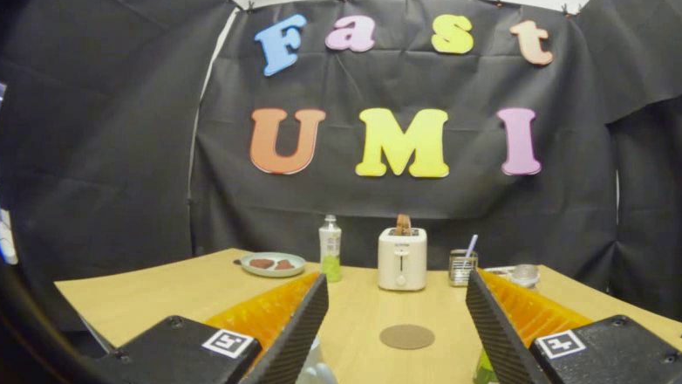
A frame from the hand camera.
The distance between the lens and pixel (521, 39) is 85.9 cm.
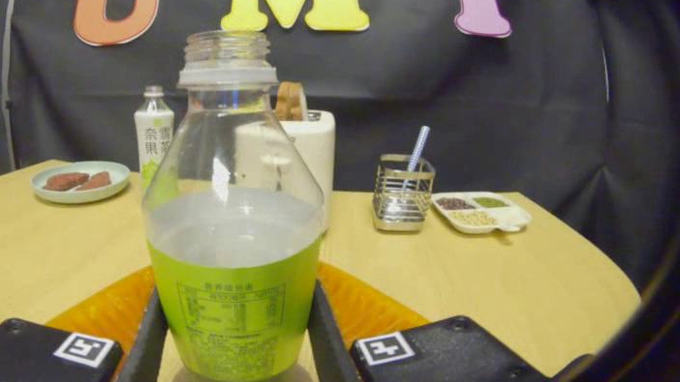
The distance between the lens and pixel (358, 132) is 64.9 cm.
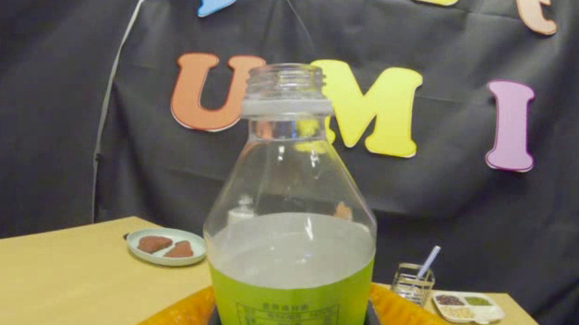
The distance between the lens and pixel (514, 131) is 64.4 cm.
